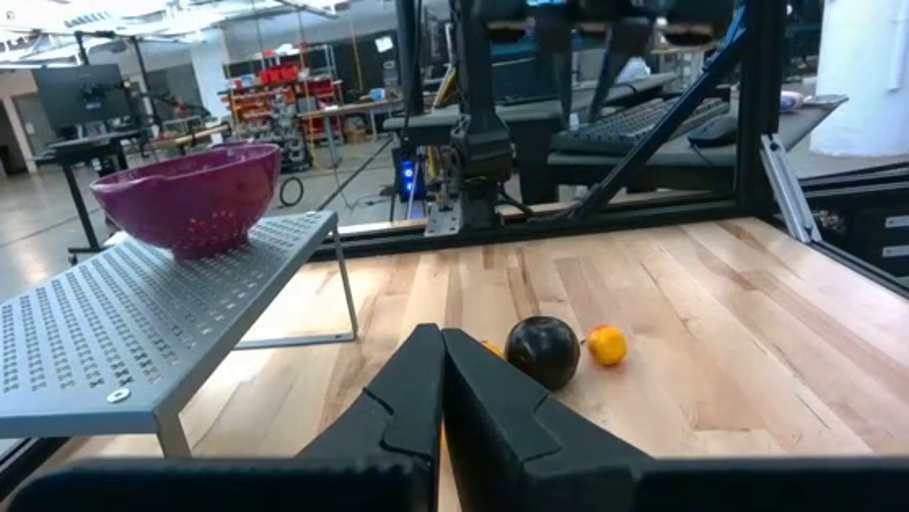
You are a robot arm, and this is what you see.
Question: what depth is the dark ball at
Measure in m. Format: JSON
Answer: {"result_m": 0.402}

Question: I need the width of the purple bowl. Measure in m. Format: JSON
Answer: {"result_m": 0.122}

